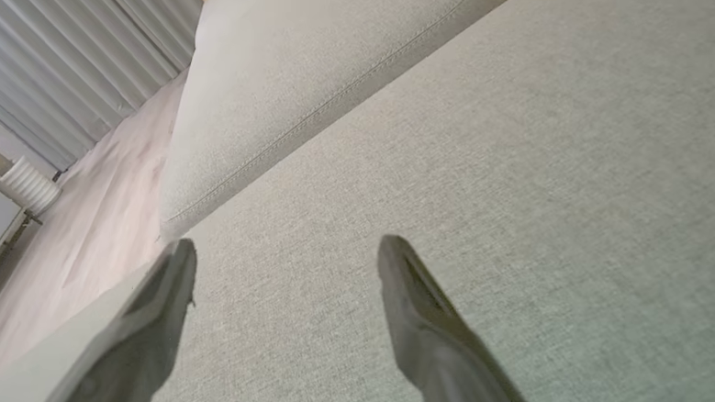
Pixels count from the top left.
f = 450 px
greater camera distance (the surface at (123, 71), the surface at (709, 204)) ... surface at (123, 71)
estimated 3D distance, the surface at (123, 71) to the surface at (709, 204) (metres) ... 3.9
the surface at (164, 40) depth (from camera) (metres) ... 3.3
